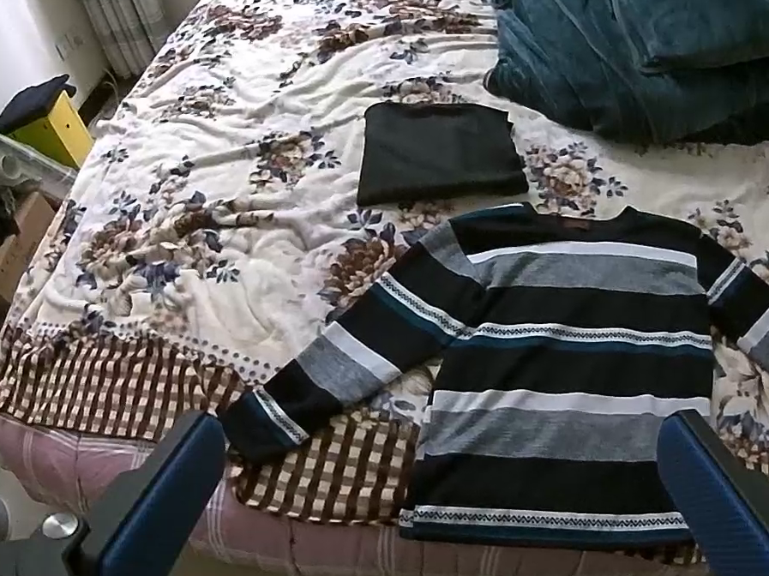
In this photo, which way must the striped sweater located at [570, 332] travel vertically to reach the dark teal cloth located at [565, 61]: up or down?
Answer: up
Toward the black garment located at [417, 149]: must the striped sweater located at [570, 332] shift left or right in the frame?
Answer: left
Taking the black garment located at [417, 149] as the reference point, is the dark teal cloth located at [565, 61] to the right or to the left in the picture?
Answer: right
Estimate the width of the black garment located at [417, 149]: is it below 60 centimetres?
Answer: yes
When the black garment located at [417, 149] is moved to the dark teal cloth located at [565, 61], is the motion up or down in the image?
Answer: up
